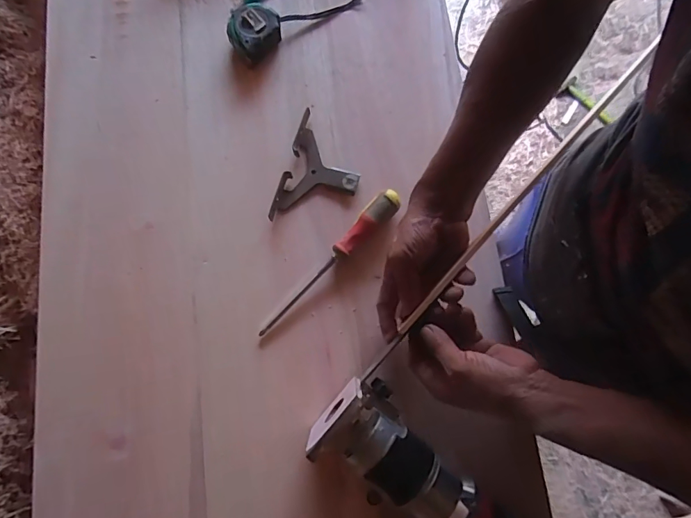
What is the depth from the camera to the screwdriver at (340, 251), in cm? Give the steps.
Edges: (397, 192), (258, 332)
True size across the line of sight ≈ 23.9 cm
Size in pixels = √((397 − 258)² + (332 − 192)²) = 197 px
Focal length ≈ 450 px
Distance = focal length × true size / size in pixels = 450 × 23.9 / 197 = 54.6 cm
